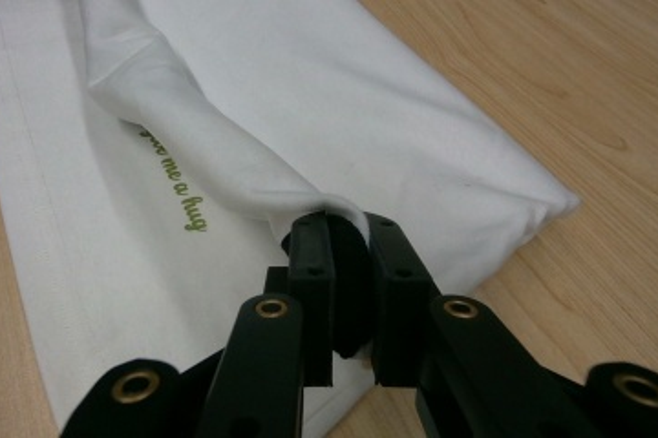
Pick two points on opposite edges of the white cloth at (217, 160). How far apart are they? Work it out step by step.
Real size ≈ 21.7 cm
Edges: (3, 214), (464, 99)
Size in the image = sqrt((464 - 3)^2 + (214 - 99)^2) = 475 px
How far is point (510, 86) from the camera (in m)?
0.22
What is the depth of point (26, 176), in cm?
17.6
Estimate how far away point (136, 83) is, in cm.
16.4
